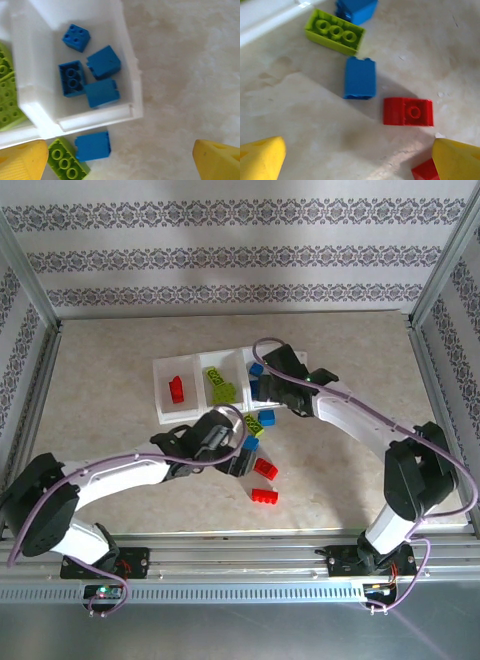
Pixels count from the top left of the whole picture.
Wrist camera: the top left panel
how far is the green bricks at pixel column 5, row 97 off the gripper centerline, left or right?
Best guess: 16.5 cm to the left.
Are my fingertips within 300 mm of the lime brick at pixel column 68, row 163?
Yes.
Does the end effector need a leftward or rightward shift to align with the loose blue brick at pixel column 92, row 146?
left
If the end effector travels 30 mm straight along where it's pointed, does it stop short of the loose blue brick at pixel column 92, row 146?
Yes.
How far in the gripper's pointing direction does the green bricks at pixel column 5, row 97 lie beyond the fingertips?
11.8 cm.
